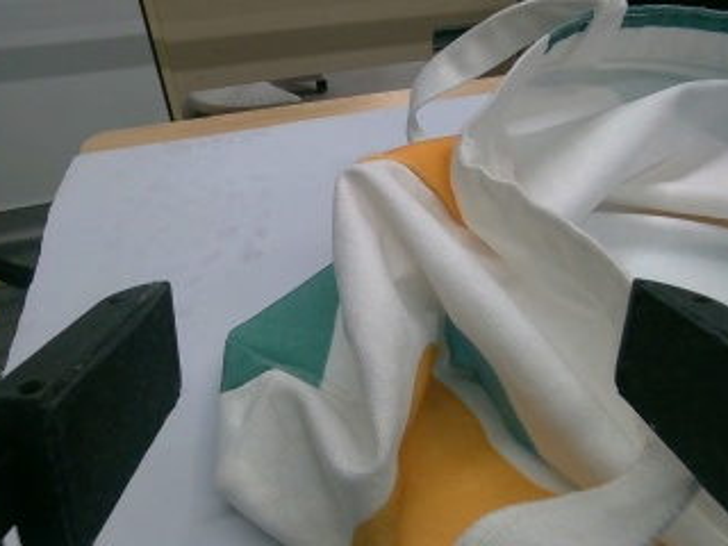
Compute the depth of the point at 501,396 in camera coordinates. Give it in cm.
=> 16.4 centimetres.
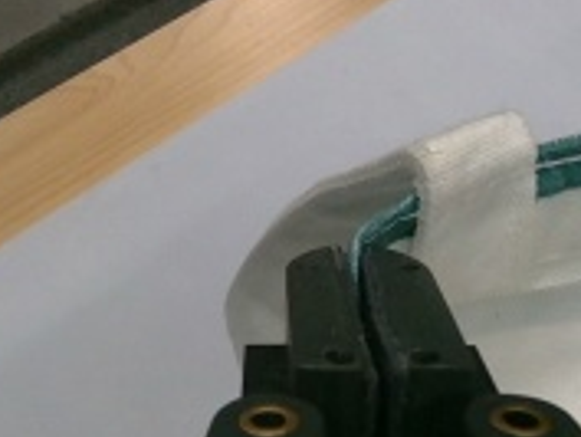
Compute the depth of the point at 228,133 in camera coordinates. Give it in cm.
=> 34.2 centimetres.
